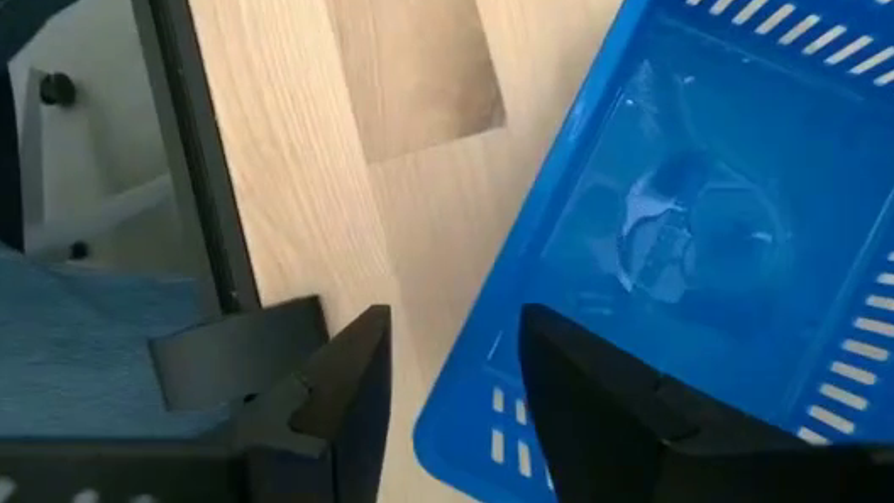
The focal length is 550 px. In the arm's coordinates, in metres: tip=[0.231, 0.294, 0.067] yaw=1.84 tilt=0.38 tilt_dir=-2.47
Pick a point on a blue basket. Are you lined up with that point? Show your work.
Blue basket: at (725, 234)
Spot straight below the gripper: (469, 286)
Offset right in the image ≈ 0.078 m
Offset up in the image ≈ 0.017 m
Image right, in the arm's axes = (cos(yaw), sin(yaw)) = (cos(1.84), sin(1.84)) = (-0.266, 0.964)
Image up, in the arm's axes = (-sin(yaw), cos(yaw)) = (-0.964, -0.266)
Move = offset right × image right + offset up × image up = 0.078 × (-0.266, 0.964) + 0.017 × (-0.964, -0.266) = (-0.037, 0.071) m
New position = tip + move = (0.231, 0.294) + (-0.037, 0.071) = (0.194, 0.365) m
Length of the move = √((-0.037)² + 0.071²) = 0.080 m
Lined up (within 0.02 m)? 0.080 ≥ 0.02, so no
